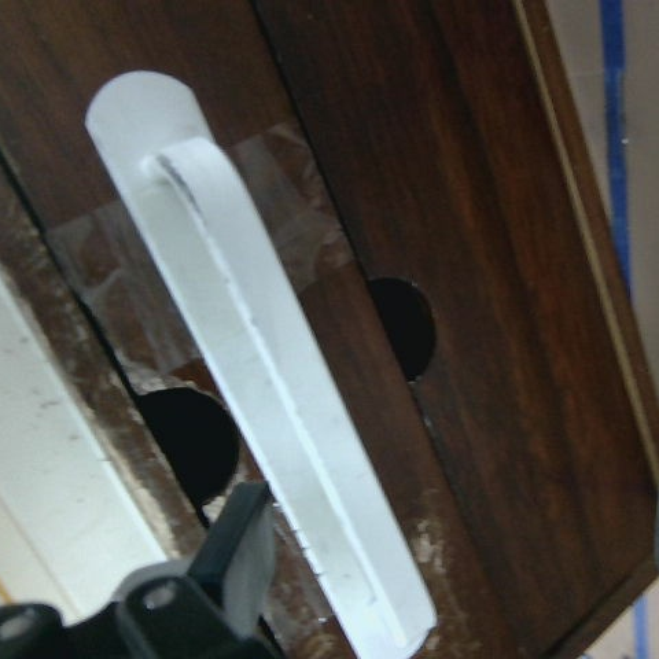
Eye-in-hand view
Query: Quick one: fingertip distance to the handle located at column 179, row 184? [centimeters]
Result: 10.1 cm
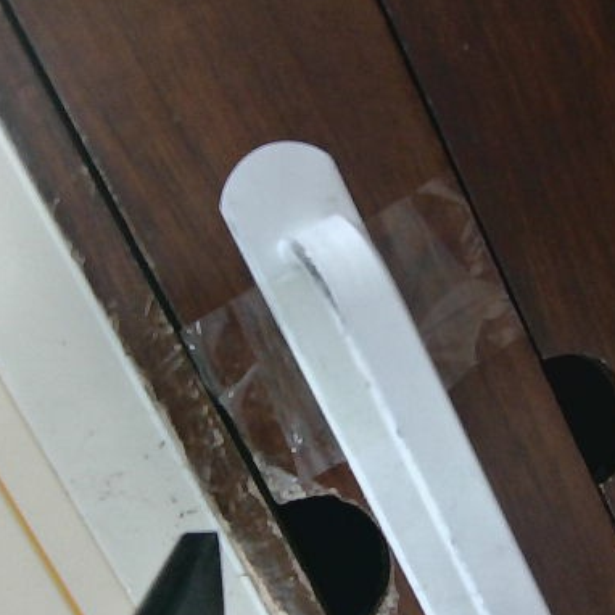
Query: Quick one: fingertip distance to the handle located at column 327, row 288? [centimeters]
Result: 5.6 cm
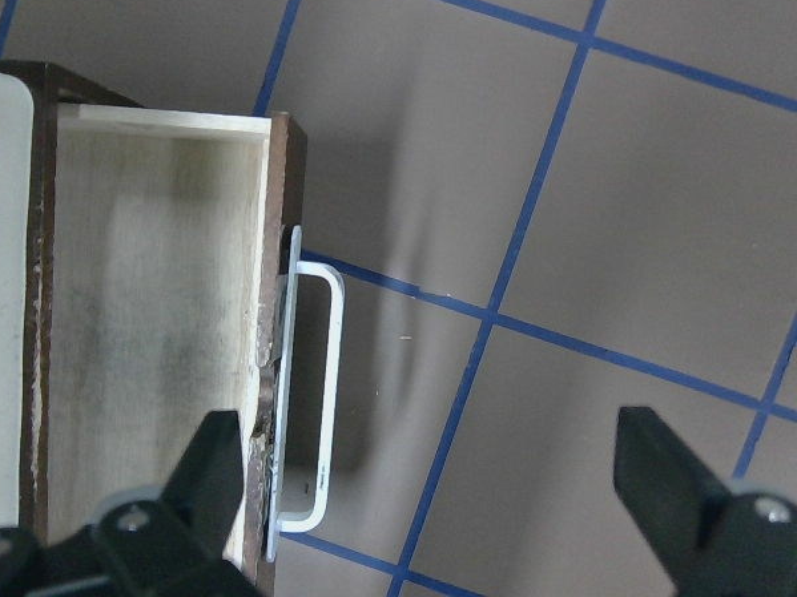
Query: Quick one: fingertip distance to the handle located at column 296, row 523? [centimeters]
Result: 36.5 cm
